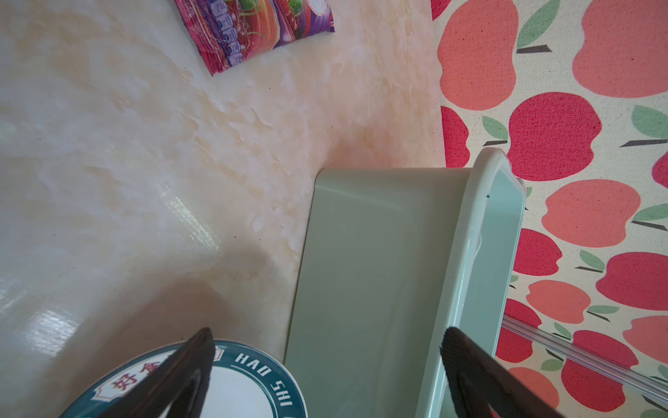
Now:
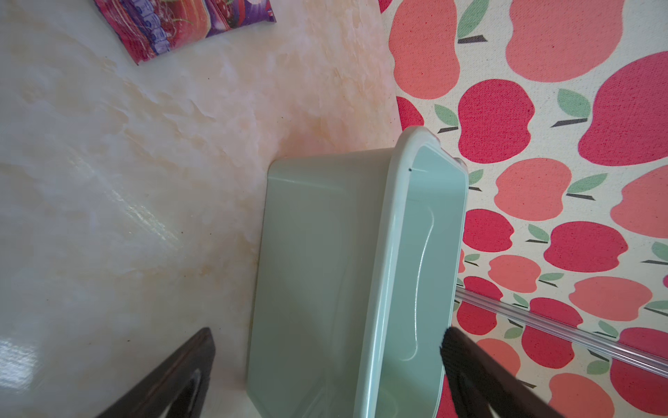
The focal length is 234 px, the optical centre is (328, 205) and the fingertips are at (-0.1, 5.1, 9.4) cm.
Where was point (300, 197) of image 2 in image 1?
[350, 210]
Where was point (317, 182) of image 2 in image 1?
[372, 197]
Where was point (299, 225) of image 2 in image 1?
[348, 238]
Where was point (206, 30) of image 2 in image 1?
[275, 42]
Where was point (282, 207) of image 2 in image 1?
[329, 218]
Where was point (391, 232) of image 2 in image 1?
[465, 262]
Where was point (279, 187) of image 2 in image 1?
[326, 198]
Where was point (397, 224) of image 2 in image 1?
[470, 252]
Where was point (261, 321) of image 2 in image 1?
[299, 329]
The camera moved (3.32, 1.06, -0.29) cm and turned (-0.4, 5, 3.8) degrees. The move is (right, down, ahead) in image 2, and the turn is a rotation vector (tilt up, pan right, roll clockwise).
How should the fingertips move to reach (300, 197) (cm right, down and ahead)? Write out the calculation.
In image 1: (350, 210)
Lens distortion: small
Corrected for the turn = (350, 210) rotated by (0.4, -5, -3.8) degrees = (330, 208)
Disparity in x = 330 − 300 = 30 px
Pixels from centre = 330 − 328 = 2 px
Depth = (focal length × move right − pixels from centre × move ahead) ÷ disparity = (234 × 3.32 − 2 × (-0.29)) ÷ 30 = (776.88 − (-0.58)) ÷ 30 = 777.46 ÷ 30 = 25.9 cm
Right of the camera = (x − centre x) × depth ÷ focal length = (300 − 328) × 25.9 ÷ 234 = -3.1 cm
Down from the camera = (y − centre y) × depth ÷ focal length = (197 − 205) × 25.9 ÷ 234 = -0.9 cm
Offset = (right, down, depth) − fingertips = (-3.1, -0.9, 25.9) − (-0.1, 5.1, 9.4) = (-3.0, -6.0, 16.5) cm
Would the fingertips close on that exact spot? no
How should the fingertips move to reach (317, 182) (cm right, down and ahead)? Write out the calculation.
In image 1: (372, 197)
Lens distortion: small
Corrected for the turn = (372, 197) rotated by (0.4, -5, -3.8) degrees = (351, 193)
Disparity in x = 351 − 317 = 34 px
Pixels from centre = 351 − 328 = 23 px
Depth = (focal length × move right − pixels from centre × move ahead) ÷ disparity = (234 × 3.32 − 23 × (-0.29)) ÷ 34 = (776.88 − (-6.67)) ÷ 34 = 783.55 ÷ 34 = 23.0 cm
Right of the camera ≈ -1.1 cm
Down from the camera ≈ -2.1 cm
Offset = (right, down, depth) − fingertips = (-1.1, -2.1, 23.0) − (-0.1, 5.1, 9.4) = (-1.0, -7.2, 13.6) cm
Would the fingertips close on that exact spot? no
